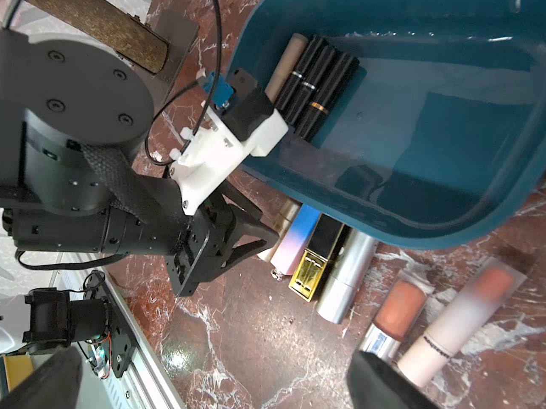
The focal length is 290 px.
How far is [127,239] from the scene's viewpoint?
0.176m

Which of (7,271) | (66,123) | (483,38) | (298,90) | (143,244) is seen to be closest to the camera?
(66,123)

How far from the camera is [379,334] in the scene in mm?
231

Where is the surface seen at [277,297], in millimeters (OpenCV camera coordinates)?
(1, 89, 301)

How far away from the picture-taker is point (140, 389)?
393 mm

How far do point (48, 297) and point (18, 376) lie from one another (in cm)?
41.0

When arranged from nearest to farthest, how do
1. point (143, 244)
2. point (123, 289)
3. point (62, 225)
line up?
point (62, 225) < point (143, 244) < point (123, 289)

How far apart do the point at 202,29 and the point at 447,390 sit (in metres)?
0.488

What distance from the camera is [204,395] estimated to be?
332 mm

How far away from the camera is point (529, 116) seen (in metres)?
0.222

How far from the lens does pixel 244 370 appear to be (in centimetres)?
30.8

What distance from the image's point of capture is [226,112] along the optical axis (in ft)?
0.575

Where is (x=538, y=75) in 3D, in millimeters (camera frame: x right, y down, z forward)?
(163, -77, 222)

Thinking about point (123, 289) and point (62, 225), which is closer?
point (62, 225)

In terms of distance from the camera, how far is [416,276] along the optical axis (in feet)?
0.798

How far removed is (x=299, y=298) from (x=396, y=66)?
0.210 m

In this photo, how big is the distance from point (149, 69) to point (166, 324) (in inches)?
15.87

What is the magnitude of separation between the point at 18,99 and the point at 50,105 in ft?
0.034

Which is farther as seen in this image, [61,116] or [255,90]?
[255,90]

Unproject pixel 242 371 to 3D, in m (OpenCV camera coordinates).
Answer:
(-0.036, 0.167, 0.310)

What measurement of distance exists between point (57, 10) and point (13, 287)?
0.624 m

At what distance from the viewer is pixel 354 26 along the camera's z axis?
284 millimetres
